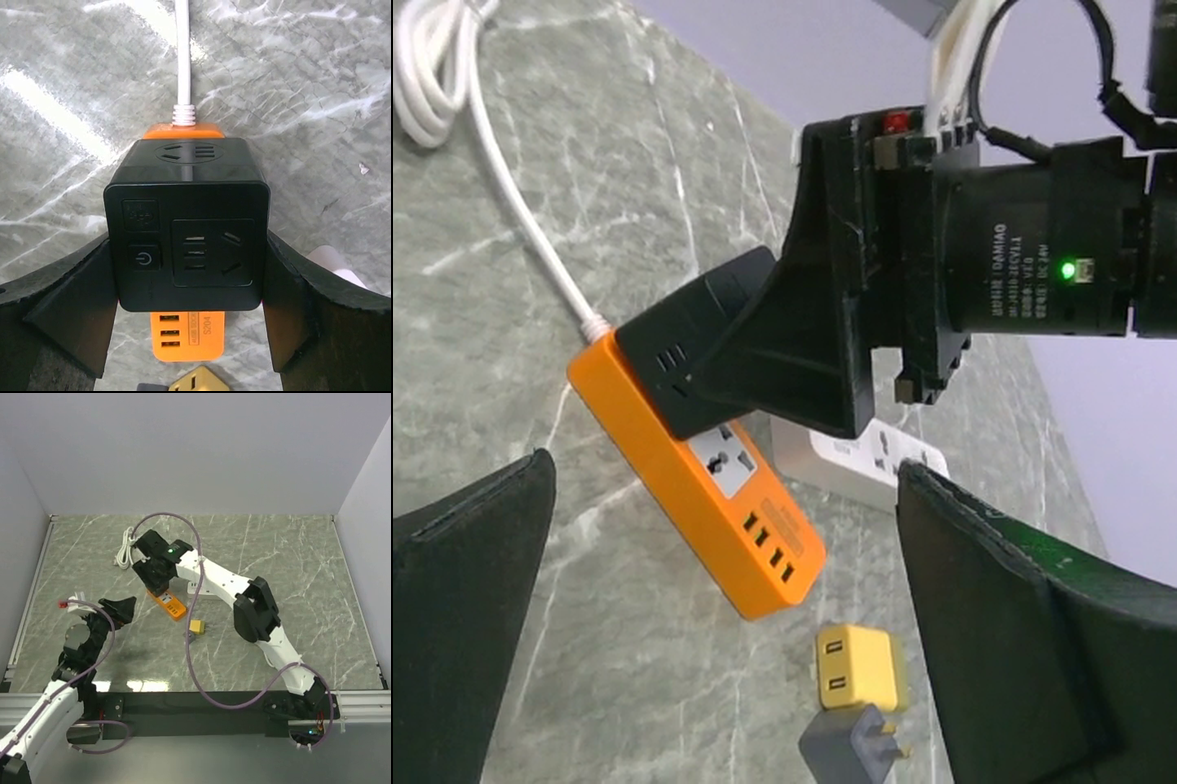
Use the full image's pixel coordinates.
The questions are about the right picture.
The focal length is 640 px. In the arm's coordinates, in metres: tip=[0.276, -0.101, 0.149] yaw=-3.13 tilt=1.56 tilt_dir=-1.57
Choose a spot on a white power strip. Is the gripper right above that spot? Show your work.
White power strip: pixel (881, 463)
Spot straight below the gripper: (467, 616)
Error right in the picture ≈ 0.222 m
Error up in the picture ≈ 0.149 m
Picture right, in the arm's axes = (cos(yaw), sin(yaw)) = (cos(-3.13), sin(-3.13)) = (-1.000, -0.012)
Picture up, in the arm's axes = (-sin(yaw), cos(yaw)) = (0.012, -1.000)
Move = error right · picture right + error up · picture up = 0.222 · (-1.000, -0.012) + 0.149 · (0.012, -1.000) = (-0.220, -0.152) m
Target = tip + move = (0.276, -0.101) + (-0.220, -0.152) = (0.056, -0.253) m
Length of the move = √((-0.220)² + (-0.152)²) = 0.267 m
Lined up (within 0.02 m)? 0.267 ≥ 0.02, so no
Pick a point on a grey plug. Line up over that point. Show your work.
Grey plug: pixel (857, 754)
Spot straight below the gripper: (467, 616)
Error right in the picture ≈ 0.179 m
Error up in the picture ≈ -0.025 m
Picture right, in the arm's axes = (cos(yaw), sin(yaw)) = (cos(-3.13), sin(-3.13)) = (-1.000, -0.012)
Picture up, in the arm's axes = (-sin(yaw), cos(yaw)) = (0.012, -1.000)
Move = error right · picture right + error up · picture up = 0.179 · (-1.000, -0.012) + (-0.025) · (0.012, -1.000) = (-0.179, 0.023) m
Target = tip + move = (0.276, -0.101) + (-0.179, 0.023) = (0.097, -0.078) m
Length of the move = √((-0.179)² + 0.023²) = 0.180 m
Lined up to begin with (within 0.02 m)? 0.180 ≥ 0.02, so no
